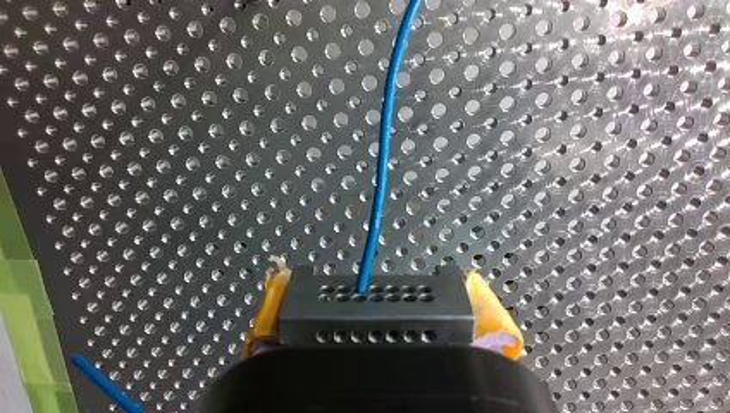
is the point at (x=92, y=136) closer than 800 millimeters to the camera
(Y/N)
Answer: Y
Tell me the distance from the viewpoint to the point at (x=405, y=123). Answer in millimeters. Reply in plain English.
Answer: About 315 millimeters.
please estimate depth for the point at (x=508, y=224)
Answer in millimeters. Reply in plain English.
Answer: Depth: 333 millimeters.
